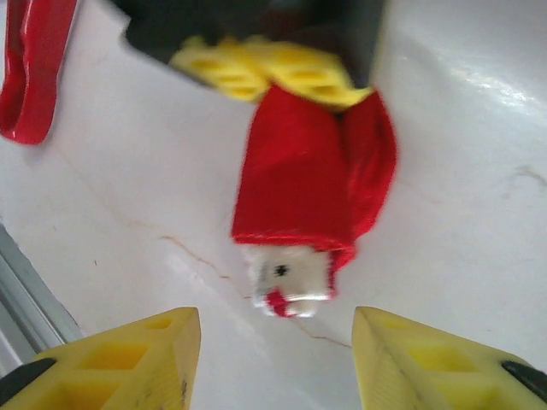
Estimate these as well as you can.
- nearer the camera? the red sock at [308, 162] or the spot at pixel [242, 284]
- The red sock at [308, 162] is closer to the camera.
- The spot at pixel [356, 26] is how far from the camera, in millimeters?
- About 65 mm from the camera.
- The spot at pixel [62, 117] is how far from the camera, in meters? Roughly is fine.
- Looks like 0.19 m.
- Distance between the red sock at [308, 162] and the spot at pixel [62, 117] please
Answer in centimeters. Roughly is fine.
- I'd say 16 cm.
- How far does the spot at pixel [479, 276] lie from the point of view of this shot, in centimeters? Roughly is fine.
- Roughly 11 cm.
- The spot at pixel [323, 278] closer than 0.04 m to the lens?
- no
